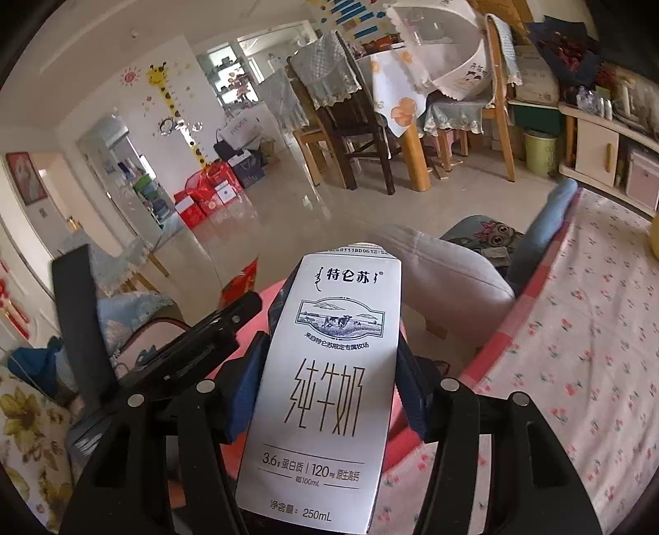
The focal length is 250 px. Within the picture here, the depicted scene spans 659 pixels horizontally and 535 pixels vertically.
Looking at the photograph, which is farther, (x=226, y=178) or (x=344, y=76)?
(x=226, y=178)

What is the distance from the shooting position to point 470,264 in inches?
10.28

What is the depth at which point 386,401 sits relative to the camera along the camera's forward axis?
0.086m

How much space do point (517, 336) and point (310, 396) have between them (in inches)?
8.33

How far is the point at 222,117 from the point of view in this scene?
2456mm

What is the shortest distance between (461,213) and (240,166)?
2459 mm

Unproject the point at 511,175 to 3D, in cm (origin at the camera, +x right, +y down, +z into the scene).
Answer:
(97.0, -52.1, 104.0)

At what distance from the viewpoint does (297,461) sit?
0.239 feet

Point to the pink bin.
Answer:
(267, 294)

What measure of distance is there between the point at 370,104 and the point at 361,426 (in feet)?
4.053

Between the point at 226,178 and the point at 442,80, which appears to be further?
the point at 226,178

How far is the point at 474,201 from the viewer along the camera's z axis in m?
1.059

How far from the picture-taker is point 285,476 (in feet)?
0.227

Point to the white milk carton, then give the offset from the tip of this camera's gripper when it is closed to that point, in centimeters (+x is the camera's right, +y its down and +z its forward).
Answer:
(325, 382), offset (-0.3, 0.6, -3.9)

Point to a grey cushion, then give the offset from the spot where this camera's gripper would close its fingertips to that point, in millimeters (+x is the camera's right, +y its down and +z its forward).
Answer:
[445,284], offset (138, -22, 161)

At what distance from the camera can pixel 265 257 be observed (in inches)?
57.19

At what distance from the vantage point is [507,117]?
2.929 ft

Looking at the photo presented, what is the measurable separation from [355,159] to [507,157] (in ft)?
3.140

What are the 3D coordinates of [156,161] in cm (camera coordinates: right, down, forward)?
(-207.8, -132.3, 226.6)
